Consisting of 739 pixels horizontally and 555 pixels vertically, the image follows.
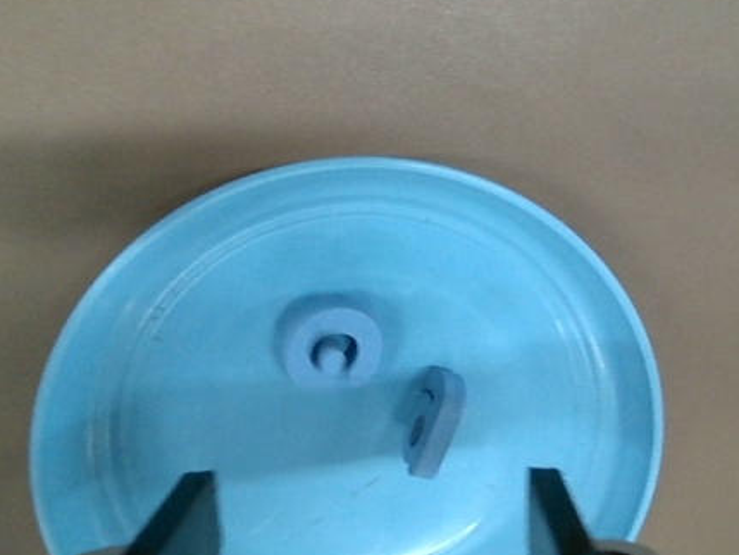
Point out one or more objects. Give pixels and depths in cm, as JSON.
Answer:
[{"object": "round blue letter", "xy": [328, 342], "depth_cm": 21.9}, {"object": "narrow blue letter", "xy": [433, 423], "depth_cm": 22.1}]

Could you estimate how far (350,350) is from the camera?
220mm

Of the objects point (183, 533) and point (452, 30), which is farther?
point (452, 30)

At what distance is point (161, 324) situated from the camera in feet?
0.688

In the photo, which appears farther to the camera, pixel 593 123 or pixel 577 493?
pixel 577 493

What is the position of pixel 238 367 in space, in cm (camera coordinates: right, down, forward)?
(-4.2, 2.9, 21.9)

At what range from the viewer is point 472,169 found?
0.213 metres

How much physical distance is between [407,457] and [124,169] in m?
0.129

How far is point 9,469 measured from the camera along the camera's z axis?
0.229 m

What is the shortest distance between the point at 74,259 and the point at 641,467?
19.6 cm

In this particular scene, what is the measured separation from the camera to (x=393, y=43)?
0.200 metres

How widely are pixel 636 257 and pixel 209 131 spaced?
147mm

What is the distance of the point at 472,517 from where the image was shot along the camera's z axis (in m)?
0.242

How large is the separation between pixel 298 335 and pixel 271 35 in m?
0.092

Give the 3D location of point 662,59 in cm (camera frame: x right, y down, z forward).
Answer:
(9.5, -7.1, 20.7)

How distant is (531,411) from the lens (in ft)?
0.755

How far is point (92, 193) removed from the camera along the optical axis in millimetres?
206
